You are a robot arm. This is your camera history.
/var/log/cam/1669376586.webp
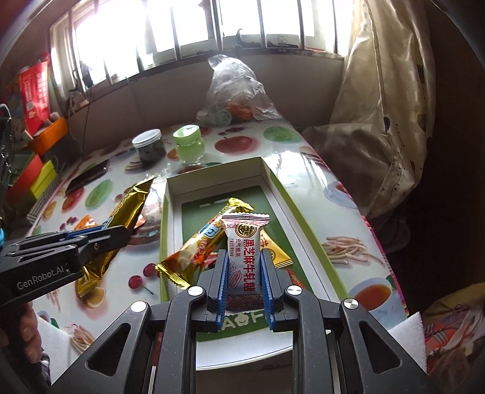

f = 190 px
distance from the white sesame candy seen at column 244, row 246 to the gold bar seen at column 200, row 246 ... 0.070 m
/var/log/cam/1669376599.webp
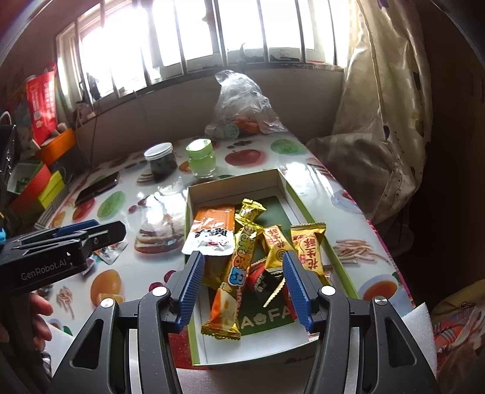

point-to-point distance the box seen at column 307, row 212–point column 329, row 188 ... 0.110 m
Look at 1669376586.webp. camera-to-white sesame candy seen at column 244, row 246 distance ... 0.116 m
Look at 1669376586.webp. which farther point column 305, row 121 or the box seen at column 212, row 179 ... point column 305, row 121
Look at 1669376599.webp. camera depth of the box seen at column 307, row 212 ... 0.215 m
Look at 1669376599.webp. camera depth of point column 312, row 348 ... 0.125 m
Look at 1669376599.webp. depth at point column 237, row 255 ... 0.179 m
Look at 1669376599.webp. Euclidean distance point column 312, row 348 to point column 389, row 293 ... 0.107 m
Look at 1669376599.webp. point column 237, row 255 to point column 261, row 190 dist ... 0.153 m
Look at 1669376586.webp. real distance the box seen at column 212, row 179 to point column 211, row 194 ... 0.023 m
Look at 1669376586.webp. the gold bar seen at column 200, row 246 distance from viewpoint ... 0.171 m
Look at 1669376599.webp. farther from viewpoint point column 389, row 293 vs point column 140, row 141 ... point column 140, row 141
